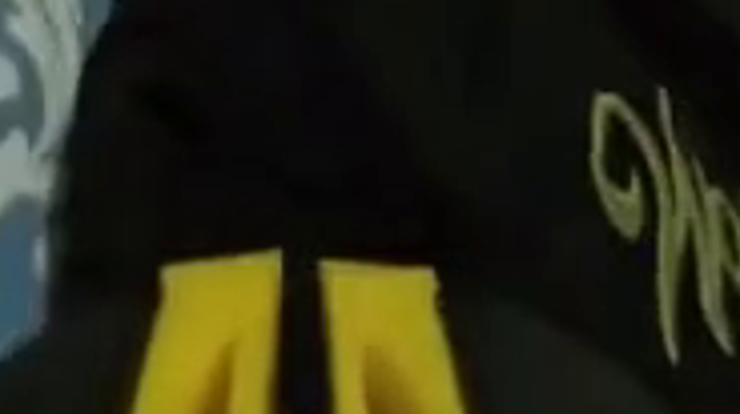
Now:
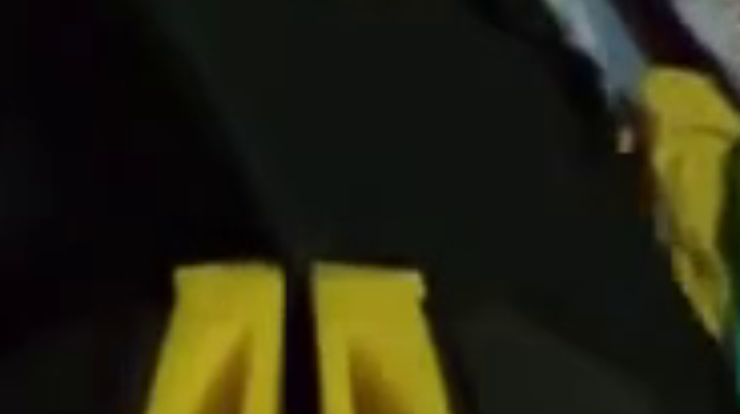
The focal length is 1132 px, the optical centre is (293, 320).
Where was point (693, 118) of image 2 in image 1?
out of view
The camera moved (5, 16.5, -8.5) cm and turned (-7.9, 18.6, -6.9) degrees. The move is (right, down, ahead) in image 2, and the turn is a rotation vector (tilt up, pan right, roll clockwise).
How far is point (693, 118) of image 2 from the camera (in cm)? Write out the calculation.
In image 1: out of view, so can't triangulate
Depth ≈ 100.3 cm
